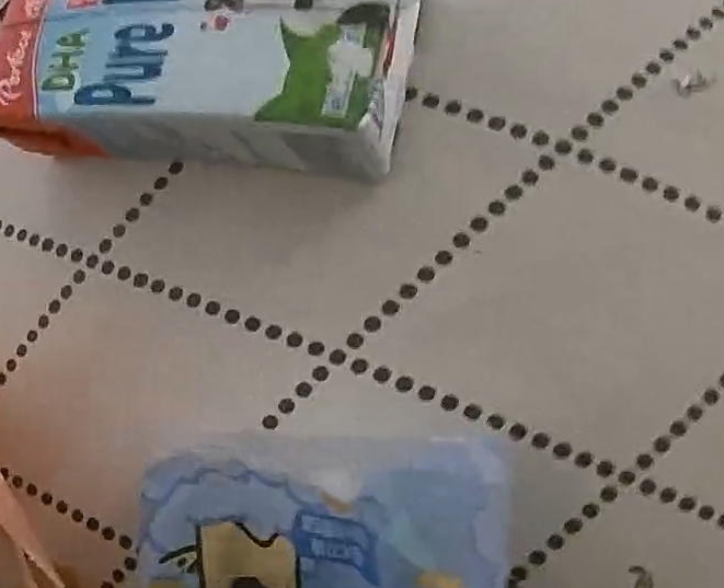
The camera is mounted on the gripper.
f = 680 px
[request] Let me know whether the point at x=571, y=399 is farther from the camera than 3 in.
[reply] yes
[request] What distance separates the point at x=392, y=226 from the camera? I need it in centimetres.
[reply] 10.9 cm
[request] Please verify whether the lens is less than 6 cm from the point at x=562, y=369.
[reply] no
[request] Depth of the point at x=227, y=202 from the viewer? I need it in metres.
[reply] 0.116 m
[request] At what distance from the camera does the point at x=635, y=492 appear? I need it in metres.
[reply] 0.097 m
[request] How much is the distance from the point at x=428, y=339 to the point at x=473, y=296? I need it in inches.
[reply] 0.4 in
